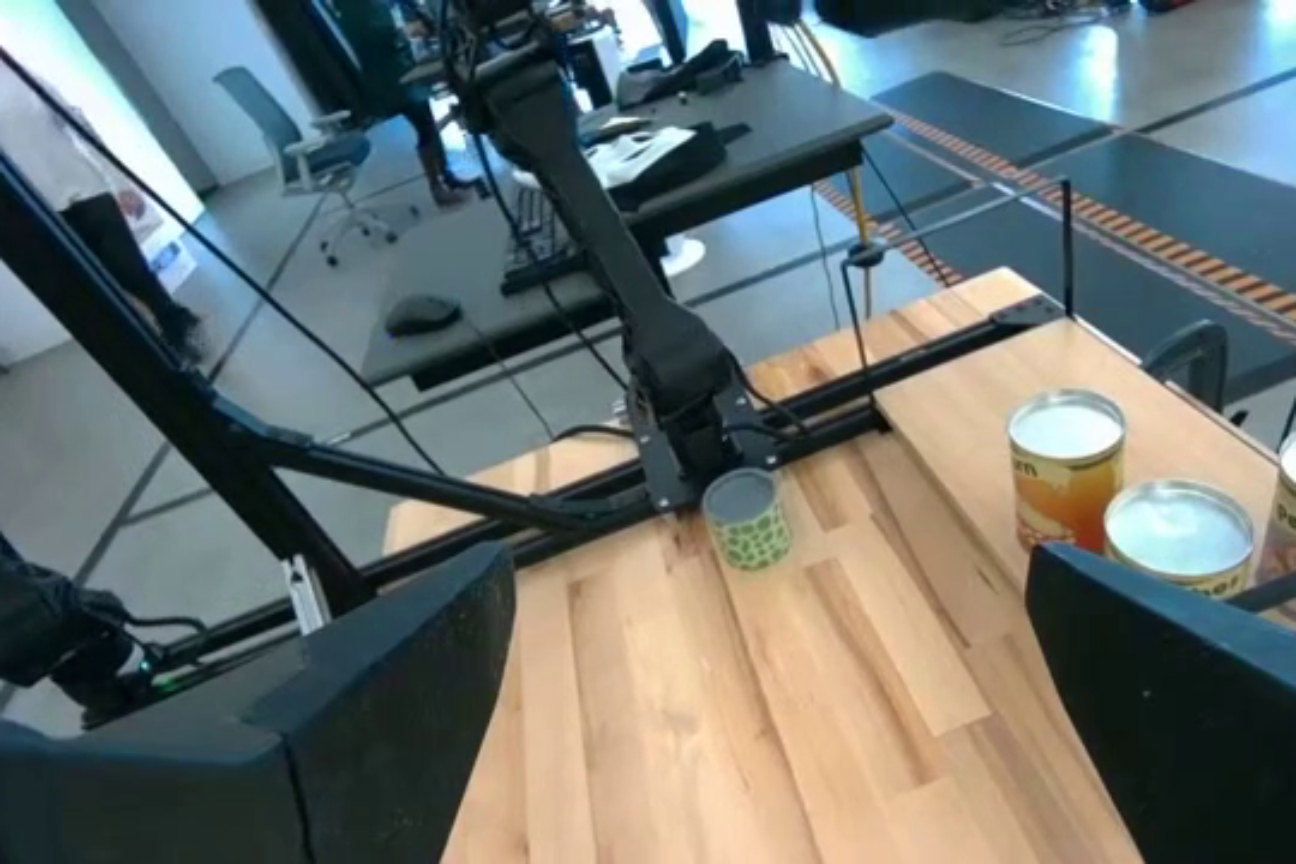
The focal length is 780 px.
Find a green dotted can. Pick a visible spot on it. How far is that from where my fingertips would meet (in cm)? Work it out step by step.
Where the fingertips would meet: at (781, 569), depth ≈ 10.9 cm
Green dotted can: at (745, 517), depth ≈ 63.0 cm
Ahead = object depth - fingertip depth = 63.0 - 10.9 = 52.1 cm
Right of the fingertips ≈ 2.1 cm
Down from the fingertips ≈ 4.6 cm
Straight-line distance = sqrt(ahead^2 + right^2 + down^2) = sqrt(52.1^2 + 2.1^2 + 4.6^2) = 52.3 cm
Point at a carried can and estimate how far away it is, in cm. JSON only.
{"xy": [1177, 524], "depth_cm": 40.4}
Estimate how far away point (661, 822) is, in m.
0.51
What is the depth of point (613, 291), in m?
0.65
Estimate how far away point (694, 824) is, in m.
0.50
